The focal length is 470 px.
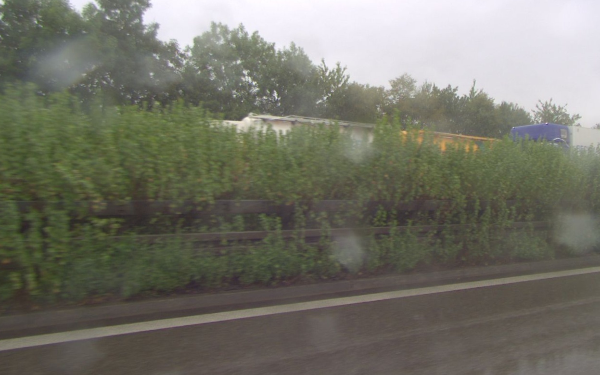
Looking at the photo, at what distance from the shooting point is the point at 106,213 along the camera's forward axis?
5993mm

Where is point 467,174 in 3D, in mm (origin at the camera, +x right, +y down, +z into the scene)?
(3076, -225, 8522)

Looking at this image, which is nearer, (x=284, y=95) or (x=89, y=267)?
(x=89, y=267)

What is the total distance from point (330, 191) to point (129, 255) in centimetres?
316

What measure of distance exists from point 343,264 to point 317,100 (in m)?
28.0

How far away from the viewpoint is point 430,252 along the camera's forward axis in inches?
325

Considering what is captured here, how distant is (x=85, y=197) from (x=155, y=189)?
0.79 meters

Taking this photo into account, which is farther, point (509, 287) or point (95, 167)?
point (509, 287)

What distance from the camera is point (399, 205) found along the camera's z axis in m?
8.01

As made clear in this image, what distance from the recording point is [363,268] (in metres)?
7.29

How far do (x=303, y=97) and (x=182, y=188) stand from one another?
24776 millimetres

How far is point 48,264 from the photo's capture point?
17.8 ft

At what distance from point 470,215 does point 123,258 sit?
6172mm

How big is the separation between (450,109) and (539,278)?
31.1 meters

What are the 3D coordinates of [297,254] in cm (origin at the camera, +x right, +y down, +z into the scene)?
(-2, 93, 684)

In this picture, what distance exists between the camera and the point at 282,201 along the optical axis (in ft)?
22.5

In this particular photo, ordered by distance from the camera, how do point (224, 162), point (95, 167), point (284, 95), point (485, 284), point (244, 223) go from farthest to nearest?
point (284, 95) → point (485, 284) → point (244, 223) → point (224, 162) → point (95, 167)

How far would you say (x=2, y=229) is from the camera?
5196mm

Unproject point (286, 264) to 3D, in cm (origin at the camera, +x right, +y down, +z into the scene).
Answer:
(-18, 105, 675)

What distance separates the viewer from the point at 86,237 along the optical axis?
562cm

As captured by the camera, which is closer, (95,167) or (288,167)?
(95,167)

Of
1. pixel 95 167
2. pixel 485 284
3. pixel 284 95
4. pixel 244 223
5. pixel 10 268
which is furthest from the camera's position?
pixel 284 95

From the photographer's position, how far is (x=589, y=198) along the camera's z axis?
35.4 feet
